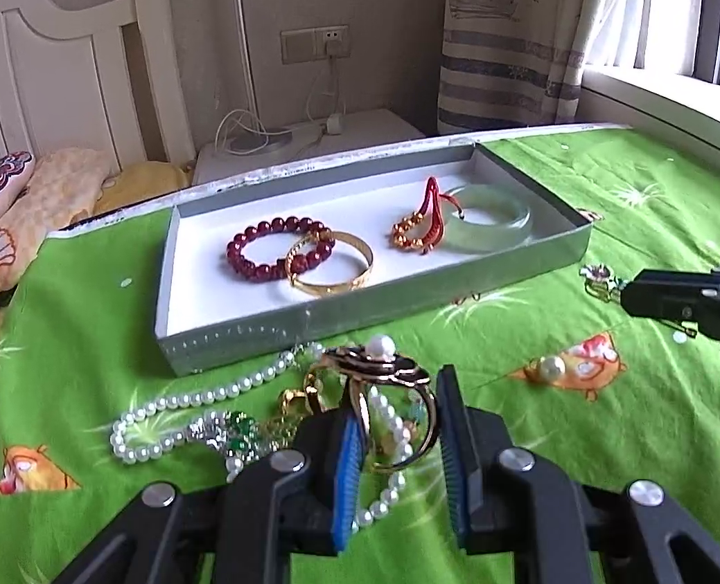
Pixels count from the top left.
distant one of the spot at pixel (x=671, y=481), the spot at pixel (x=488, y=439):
the spot at pixel (x=671, y=481)
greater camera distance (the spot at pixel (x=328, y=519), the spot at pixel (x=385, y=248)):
the spot at pixel (x=385, y=248)
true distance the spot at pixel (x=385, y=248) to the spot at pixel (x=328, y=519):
26cm
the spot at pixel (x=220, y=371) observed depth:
24cm
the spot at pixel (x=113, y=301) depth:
29cm
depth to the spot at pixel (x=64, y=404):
22cm
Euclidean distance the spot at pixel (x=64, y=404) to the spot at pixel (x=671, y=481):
34cm
